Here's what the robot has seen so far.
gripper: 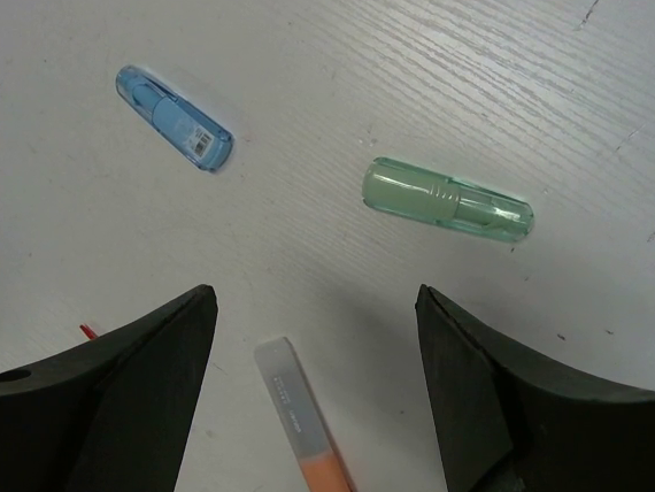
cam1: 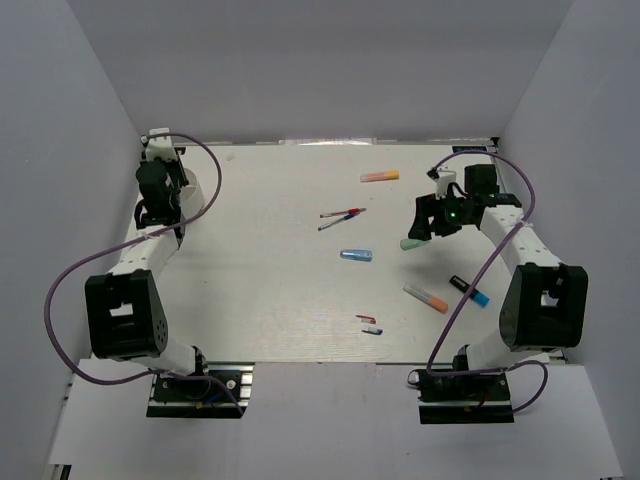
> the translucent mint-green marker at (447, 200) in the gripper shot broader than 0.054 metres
No.
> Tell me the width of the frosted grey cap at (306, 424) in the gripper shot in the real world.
0.023 metres.
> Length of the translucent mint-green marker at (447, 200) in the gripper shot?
0.086 metres.
